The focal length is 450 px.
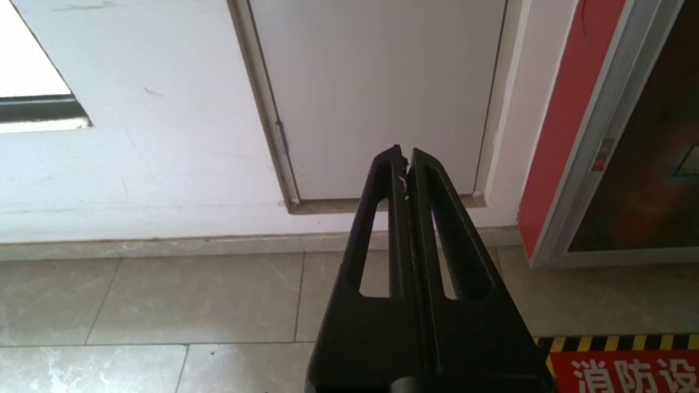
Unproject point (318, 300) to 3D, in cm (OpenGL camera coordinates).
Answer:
(-9.0, -30.7, -135.9)

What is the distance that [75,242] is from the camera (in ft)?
4.88

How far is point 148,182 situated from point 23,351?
2.068 feet

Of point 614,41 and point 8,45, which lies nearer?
point 614,41

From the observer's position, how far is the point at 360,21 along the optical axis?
2.978ft

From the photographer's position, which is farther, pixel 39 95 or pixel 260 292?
pixel 260 292

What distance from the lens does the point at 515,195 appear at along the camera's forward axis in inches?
49.20

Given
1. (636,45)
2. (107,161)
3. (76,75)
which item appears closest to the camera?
(636,45)

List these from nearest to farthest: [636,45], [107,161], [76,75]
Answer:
1. [636,45]
2. [76,75]
3. [107,161]

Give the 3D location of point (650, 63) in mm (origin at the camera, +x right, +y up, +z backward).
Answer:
(496, 219, -712)

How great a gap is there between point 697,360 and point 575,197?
0.61m

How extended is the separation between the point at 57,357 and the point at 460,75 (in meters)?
1.35

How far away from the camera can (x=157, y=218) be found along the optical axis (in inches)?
54.20

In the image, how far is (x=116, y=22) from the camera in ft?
2.92

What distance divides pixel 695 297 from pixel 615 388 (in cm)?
38.4

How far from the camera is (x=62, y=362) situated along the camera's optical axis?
1314 mm

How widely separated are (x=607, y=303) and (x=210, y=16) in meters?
1.25

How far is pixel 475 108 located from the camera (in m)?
1.07

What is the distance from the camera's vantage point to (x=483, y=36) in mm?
925

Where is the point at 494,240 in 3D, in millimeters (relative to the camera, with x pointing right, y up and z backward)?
(456, -135, -1400)

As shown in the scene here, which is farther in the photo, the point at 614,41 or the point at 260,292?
the point at 260,292

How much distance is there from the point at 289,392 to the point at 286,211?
0.49m

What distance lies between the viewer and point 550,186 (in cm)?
101.5
